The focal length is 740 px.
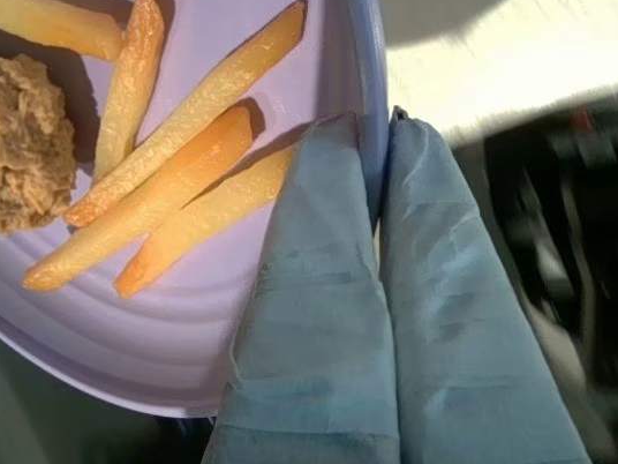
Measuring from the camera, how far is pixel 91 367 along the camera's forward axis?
0.207 meters

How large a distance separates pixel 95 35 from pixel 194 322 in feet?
0.252

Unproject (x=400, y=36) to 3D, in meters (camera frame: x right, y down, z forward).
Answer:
(0.035, -0.076, 0.283)

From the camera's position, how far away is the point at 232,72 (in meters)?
0.148

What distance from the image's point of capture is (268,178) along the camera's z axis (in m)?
0.154

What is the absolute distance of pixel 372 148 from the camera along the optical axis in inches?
4.43

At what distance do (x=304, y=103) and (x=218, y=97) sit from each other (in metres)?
0.020

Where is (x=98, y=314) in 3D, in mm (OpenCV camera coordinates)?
(-60, 23, 211)

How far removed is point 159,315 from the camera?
0.201 m

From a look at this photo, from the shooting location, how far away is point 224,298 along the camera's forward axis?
189 mm

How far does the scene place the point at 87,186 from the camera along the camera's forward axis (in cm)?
19.4

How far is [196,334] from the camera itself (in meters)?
0.195

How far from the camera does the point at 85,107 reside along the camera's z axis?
7.28 inches

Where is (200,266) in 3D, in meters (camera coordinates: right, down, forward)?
(-0.027, 0.008, 0.187)
